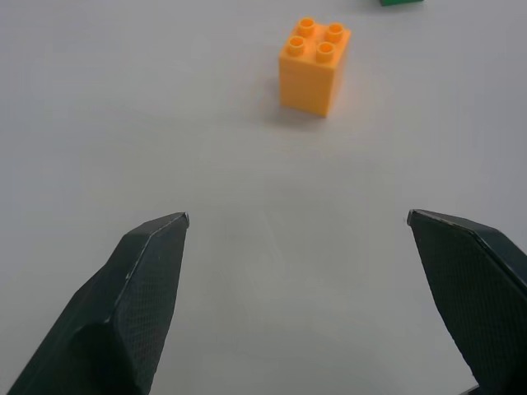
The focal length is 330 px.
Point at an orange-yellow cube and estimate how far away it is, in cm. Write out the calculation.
Location: (313, 67)
Edges: (299, 109), (321, 23)
Size in pixels = √((321 - 299)² + (109 - 23)²) = 89 px
Physical size ≈ 4.6 cm
Depth = focal length · physical size / size in pixels = 330 · 4.6 / 89 = 17.1 cm
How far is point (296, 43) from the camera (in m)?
0.167
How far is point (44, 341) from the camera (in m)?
0.056
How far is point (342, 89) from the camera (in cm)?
19.4
